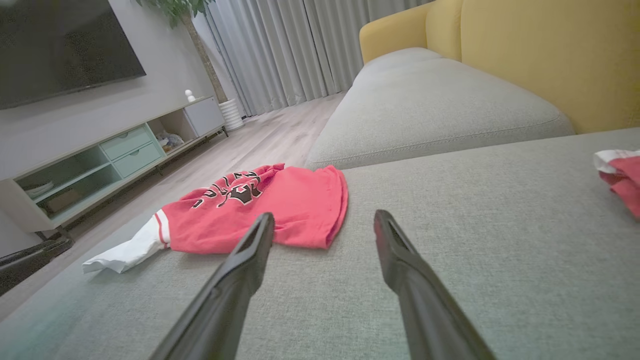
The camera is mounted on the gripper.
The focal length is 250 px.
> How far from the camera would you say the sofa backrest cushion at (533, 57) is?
I'd say 57.6 cm.
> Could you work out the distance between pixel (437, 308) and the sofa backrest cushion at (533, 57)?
Best guess: 80.3 cm.
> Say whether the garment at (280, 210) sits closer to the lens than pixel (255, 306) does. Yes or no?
No
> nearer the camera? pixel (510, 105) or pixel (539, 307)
Pixel (539, 307) is in front.
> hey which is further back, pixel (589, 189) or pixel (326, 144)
pixel (326, 144)
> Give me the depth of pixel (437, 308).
6.4 cm, roughly.
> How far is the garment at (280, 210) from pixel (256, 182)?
Straight line: 9.5 cm.
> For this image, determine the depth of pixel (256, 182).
38.1 cm.
